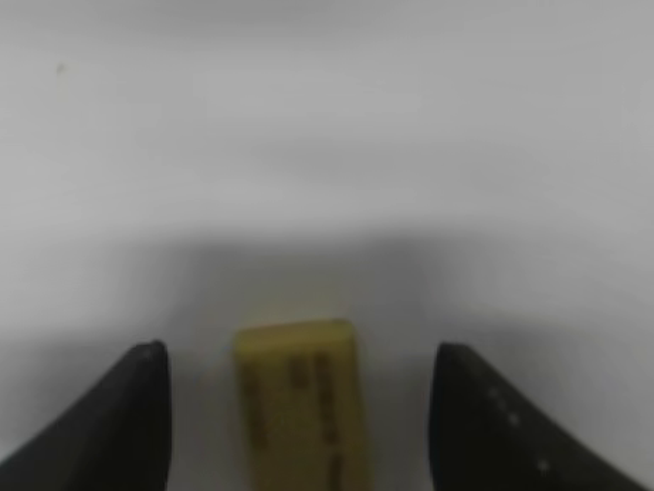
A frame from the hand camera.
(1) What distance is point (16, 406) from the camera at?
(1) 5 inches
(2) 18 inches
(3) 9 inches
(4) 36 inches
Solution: (1)
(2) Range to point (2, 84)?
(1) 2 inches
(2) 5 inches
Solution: (2)
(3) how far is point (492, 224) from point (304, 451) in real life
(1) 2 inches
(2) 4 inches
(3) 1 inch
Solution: (1)
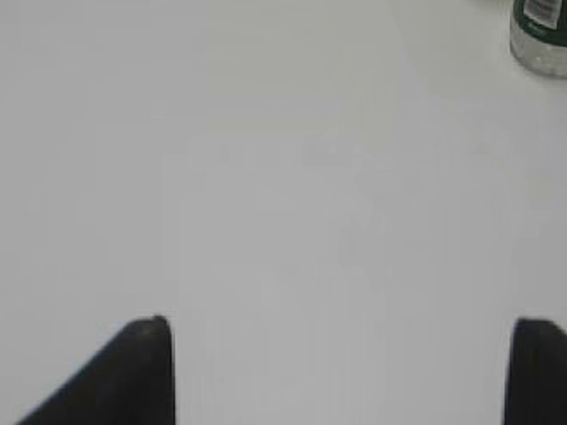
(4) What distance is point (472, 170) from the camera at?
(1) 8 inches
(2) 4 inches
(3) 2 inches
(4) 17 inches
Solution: (4)
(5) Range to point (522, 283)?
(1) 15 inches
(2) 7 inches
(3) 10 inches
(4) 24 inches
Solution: (1)
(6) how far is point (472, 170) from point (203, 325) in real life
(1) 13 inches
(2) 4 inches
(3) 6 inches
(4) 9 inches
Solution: (3)
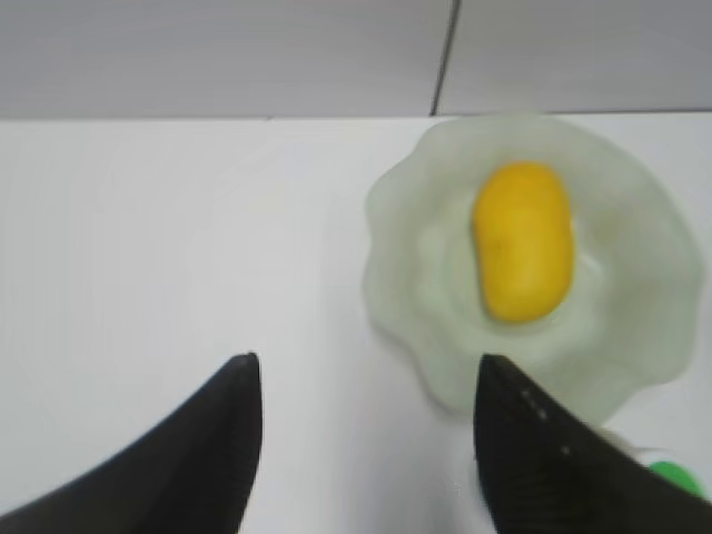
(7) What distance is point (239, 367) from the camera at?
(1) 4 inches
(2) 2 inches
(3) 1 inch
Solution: (1)
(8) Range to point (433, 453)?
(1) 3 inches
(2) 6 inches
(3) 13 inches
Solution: (3)
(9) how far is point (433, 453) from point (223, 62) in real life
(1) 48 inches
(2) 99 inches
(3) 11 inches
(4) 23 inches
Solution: (3)
